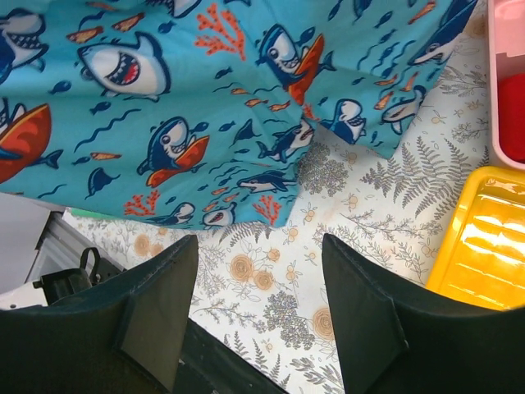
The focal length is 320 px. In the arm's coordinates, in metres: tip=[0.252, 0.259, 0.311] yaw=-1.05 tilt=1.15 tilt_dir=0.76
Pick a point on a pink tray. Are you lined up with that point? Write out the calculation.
Pink tray: at (513, 29)
Spot straight below the gripper: (372, 260)
Error right in the image ≈ 0.176 m
Error up in the image ≈ 0.259 m
Image right, in the arm's axes = (cos(yaw), sin(yaw)) = (cos(-1.05), sin(-1.05)) = (0.498, -0.867)
Image up, in the arm's axes = (-sin(yaw), cos(yaw)) = (0.867, 0.498)
Move = error right × image right + error up × image up = 0.176 × (0.498, -0.867) + 0.259 × (0.867, 0.498) = (0.312, -0.024) m
Target = tip + move = (0.252, 0.259) + (0.312, -0.024) = (0.564, 0.235) m
Distance to move = √(0.312² + (-0.024)²) = 0.313 m
Lined up (within 0.02 m)? 0.313 ≥ 0.02, so no
